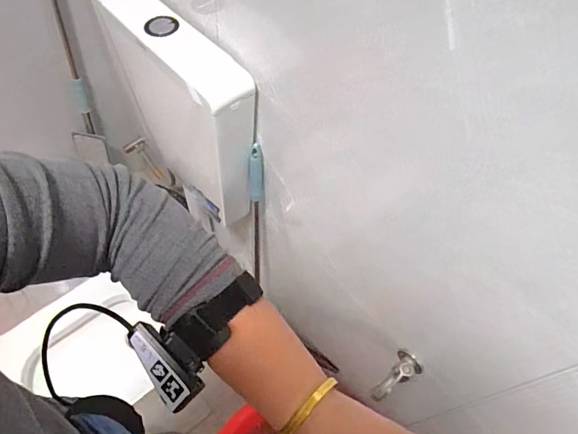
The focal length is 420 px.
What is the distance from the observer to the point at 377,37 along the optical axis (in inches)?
17.81

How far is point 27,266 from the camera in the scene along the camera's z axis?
0.232 m

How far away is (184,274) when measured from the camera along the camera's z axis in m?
0.295

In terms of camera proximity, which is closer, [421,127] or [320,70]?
[421,127]

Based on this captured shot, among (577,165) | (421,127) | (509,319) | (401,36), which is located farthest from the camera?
(509,319)

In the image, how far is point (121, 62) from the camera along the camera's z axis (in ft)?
2.470

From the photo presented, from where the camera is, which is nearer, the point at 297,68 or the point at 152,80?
the point at 297,68

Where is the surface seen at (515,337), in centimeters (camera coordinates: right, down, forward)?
(24.9, 13.5, 53.9)

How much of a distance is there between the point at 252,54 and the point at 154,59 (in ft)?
0.533

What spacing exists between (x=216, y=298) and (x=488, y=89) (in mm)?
289

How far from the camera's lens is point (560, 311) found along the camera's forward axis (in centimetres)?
47.0

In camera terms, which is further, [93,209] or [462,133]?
[462,133]

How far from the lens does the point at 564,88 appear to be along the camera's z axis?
352 mm

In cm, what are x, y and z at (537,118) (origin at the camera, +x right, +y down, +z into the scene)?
(19.5, -8.0, 38.2)

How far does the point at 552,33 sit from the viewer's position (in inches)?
12.96

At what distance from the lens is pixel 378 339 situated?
0.792 metres

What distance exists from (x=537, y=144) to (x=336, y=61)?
24.4 centimetres

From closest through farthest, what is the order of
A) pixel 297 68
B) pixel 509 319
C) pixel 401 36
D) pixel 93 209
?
pixel 93 209 → pixel 401 36 → pixel 509 319 → pixel 297 68

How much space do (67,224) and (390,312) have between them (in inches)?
23.43

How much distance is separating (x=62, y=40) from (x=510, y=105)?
3.225 ft

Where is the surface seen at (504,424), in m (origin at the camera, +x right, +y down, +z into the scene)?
(0.285, 0.282, 0.651)

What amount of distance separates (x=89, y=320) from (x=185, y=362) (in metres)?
1.091

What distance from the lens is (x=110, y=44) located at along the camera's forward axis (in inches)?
28.82
